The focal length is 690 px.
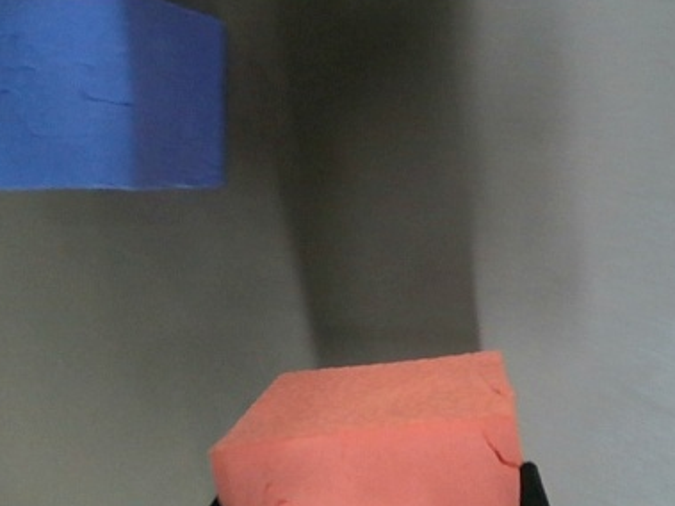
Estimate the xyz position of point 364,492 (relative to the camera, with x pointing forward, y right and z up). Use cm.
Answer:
(13.4, 0.5, -4.6)

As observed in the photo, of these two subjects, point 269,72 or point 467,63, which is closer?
point 467,63

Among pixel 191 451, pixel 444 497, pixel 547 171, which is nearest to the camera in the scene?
pixel 444 497

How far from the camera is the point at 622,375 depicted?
0.231 meters

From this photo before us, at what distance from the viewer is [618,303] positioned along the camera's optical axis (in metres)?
0.229

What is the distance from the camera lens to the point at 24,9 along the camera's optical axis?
221 mm

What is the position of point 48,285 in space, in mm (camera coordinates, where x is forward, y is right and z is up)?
(301, -117, -13)

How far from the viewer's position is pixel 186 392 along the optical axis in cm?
28.6

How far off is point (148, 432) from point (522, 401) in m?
0.152

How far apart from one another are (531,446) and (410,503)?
0.126 meters

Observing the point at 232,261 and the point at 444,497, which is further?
the point at 232,261

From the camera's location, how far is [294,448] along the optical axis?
135mm

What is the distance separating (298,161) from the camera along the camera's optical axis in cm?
26.1

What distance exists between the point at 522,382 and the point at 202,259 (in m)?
0.131

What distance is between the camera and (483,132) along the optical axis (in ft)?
0.780

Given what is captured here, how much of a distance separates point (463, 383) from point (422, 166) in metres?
0.110

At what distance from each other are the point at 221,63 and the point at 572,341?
0.536 ft

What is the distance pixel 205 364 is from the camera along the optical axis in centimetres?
28.2

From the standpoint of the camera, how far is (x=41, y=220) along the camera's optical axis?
0.298 meters

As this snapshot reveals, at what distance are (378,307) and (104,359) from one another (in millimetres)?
119

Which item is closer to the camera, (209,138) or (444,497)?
(444,497)

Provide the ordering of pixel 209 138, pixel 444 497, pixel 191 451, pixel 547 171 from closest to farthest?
pixel 444 497 < pixel 547 171 < pixel 209 138 < pixel 191 451

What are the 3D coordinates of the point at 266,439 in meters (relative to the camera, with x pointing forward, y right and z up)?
(0.138, -0.013, -0.036)
